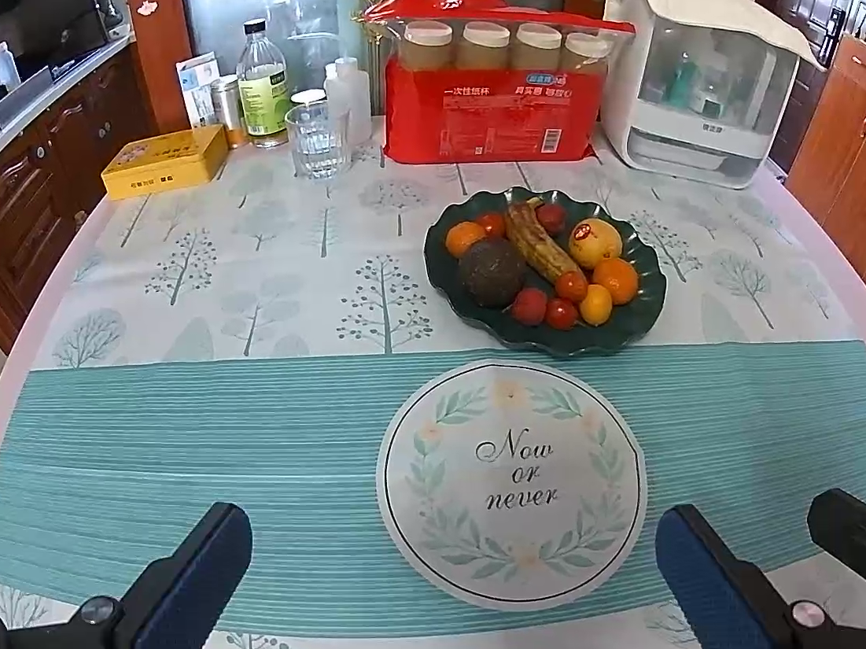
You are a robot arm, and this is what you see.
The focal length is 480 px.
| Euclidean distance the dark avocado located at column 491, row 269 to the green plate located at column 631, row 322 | 14.2 centimetres |
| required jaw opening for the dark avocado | 5.6 centimetres |
